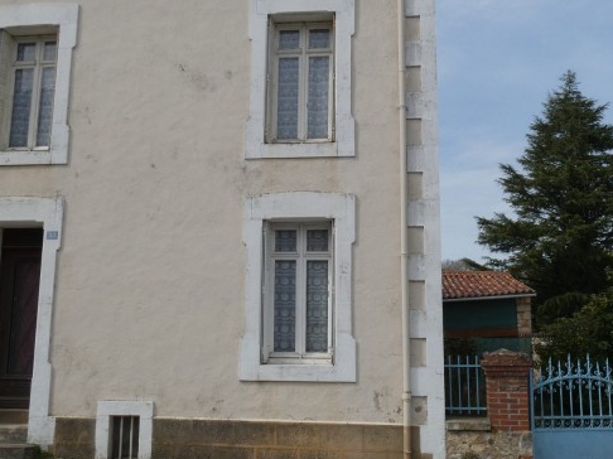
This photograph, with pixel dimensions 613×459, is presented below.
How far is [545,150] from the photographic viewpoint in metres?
28.2

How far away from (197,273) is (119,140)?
201 cm

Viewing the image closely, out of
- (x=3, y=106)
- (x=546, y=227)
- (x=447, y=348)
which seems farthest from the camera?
(x=546, y=227)

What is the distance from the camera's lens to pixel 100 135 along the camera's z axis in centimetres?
895

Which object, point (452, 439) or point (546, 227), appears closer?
point (452, 439)

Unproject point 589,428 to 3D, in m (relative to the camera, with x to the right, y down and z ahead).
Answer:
(3.20, 2.24, 7.85)

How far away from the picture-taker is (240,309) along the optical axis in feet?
27.4

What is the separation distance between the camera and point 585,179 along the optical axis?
26.8m

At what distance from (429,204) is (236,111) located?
2.68 meters

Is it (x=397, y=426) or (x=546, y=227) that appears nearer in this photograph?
(x=397, y=426)

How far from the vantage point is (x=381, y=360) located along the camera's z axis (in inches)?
317

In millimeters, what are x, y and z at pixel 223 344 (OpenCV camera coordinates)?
(-982, 1374, 8321)

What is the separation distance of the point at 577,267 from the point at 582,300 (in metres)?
1.63

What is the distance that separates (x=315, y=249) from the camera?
28.2ft

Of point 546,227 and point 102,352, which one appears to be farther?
point 546,227

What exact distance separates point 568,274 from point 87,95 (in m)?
21.6

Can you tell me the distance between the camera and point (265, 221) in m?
8.53

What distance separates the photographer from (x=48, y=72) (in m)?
9.57

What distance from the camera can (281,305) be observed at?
853 centimetres

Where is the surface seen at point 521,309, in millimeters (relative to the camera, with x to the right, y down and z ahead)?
(5765, 2145, 18619)

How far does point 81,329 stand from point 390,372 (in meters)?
3.79

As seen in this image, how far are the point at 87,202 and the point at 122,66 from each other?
1.84 m

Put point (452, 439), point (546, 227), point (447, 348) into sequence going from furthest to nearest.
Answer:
point (546, 227) → point (447, 348) → point (452, 439)
